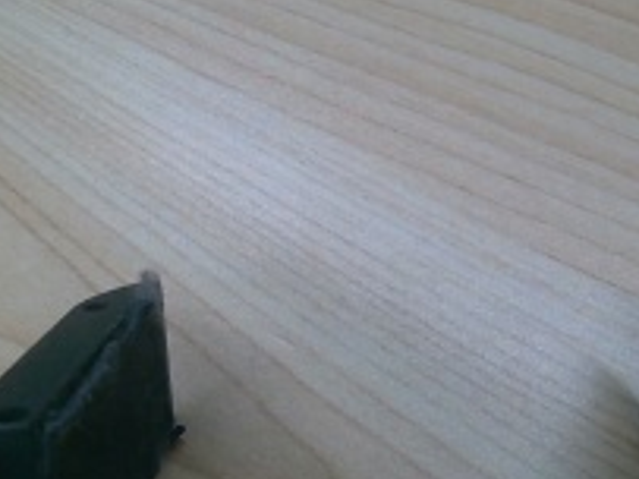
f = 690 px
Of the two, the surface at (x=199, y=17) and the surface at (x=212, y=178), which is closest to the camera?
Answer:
The surface at (x=212, y=178)
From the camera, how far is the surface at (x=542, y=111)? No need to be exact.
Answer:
0.15 m
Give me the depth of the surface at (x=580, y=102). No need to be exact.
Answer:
0.15 m
